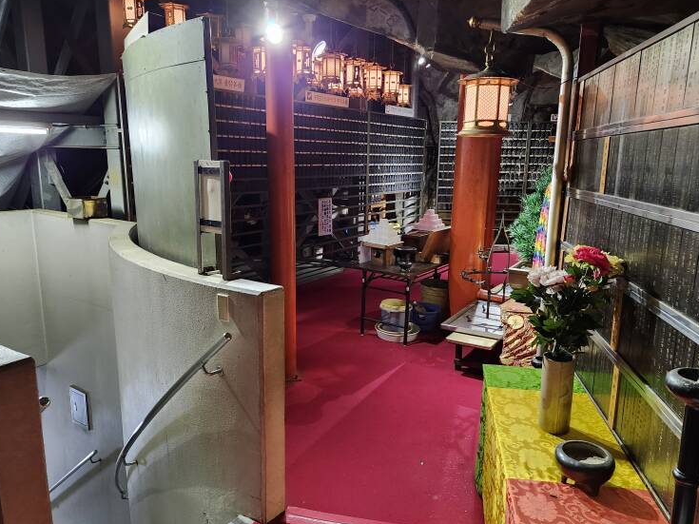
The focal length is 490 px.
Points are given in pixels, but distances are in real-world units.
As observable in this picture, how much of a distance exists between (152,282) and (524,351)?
3533 millimetres

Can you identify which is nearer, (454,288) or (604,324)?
(604,324)

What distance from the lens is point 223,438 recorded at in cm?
320

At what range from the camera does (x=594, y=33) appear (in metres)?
3.09

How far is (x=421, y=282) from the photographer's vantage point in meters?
7.74

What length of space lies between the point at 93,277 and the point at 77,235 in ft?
2.22

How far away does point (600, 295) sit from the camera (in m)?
2.45

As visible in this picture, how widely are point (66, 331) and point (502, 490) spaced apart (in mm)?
6353

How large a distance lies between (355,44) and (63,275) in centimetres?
788

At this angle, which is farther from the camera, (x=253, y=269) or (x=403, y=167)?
(x=403, y=167)

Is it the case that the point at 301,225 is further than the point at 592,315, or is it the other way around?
the point at 301,225

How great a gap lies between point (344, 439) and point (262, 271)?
11.4ft

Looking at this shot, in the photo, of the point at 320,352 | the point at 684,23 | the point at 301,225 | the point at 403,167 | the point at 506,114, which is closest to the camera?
the point at 684,23

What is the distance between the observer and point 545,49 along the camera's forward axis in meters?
7.07

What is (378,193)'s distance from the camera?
10721 millimetres

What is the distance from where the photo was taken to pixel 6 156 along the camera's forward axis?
6628 millimetres

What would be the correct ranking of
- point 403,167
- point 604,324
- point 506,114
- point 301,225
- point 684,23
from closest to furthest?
point 684,23
point 604,324
point 506,114
point 301,225
point 403,167

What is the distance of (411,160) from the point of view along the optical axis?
479 inches

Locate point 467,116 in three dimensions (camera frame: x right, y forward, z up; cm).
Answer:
(105, 439, 129)

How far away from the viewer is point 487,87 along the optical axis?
4184mm

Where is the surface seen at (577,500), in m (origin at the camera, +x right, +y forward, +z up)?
(0.97, 2.11, -1.02)

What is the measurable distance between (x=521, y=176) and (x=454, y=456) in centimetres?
950

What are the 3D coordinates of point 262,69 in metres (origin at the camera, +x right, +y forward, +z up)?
(-1.20, 6.83, 2.65)
